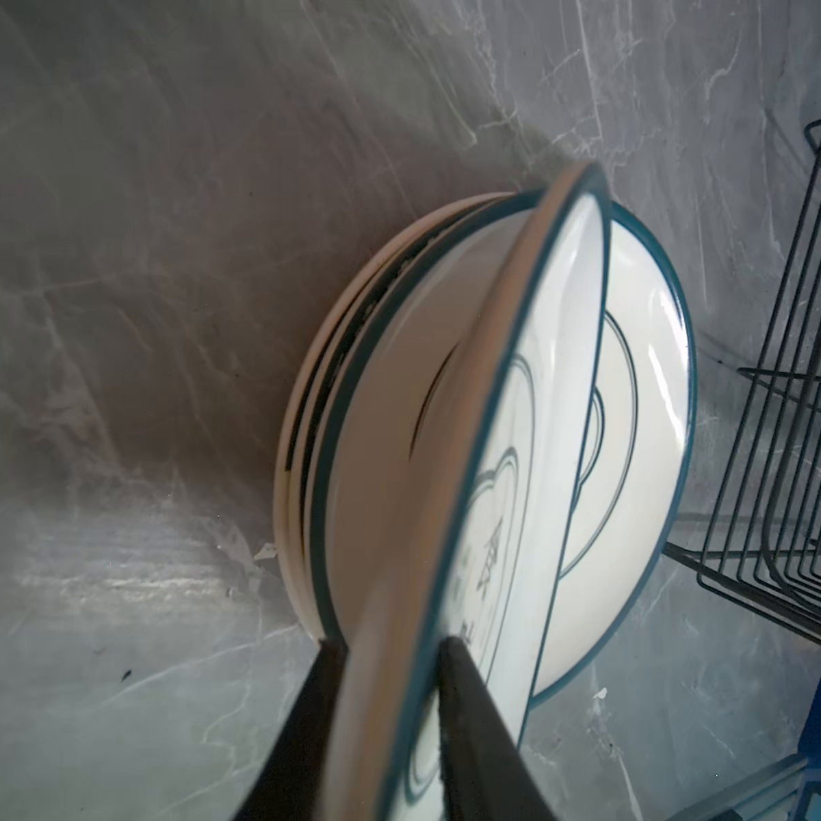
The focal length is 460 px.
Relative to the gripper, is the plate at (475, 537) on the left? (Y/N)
N.

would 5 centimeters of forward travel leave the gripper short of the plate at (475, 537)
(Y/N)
N.

